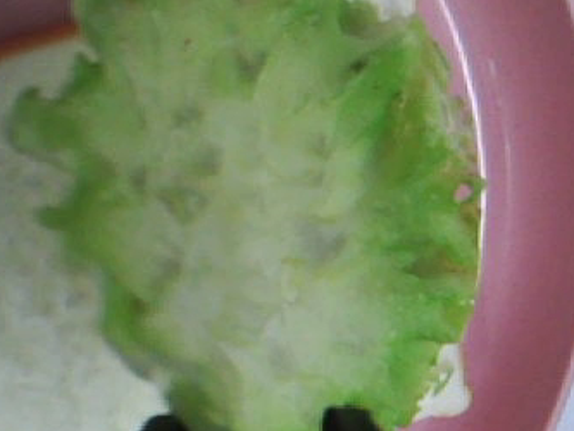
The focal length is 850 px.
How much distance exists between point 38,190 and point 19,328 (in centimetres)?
2.4

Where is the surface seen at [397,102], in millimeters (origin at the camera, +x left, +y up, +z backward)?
(-22, 22, -169)

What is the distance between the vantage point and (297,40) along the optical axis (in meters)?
0.157

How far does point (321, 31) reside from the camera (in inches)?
6.32

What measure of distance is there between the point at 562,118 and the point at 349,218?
0.065m

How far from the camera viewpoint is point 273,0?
154 millimetres

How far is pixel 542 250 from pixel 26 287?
125 mm

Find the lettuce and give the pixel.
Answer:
[254,181]

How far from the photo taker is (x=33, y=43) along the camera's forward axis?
0.141m

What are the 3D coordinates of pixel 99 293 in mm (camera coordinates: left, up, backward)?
(34, -14, -150)

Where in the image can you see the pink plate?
(547,218)

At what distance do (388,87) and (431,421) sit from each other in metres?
0.094

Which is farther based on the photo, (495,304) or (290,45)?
(495,304)

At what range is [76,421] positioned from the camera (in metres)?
0.152

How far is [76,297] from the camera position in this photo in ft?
0.487

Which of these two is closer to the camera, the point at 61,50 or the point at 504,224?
the point at 61,50

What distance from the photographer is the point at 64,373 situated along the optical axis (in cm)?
14.9

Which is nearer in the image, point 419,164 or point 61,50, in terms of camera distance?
point 61,50

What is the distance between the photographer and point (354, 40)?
16.5cm
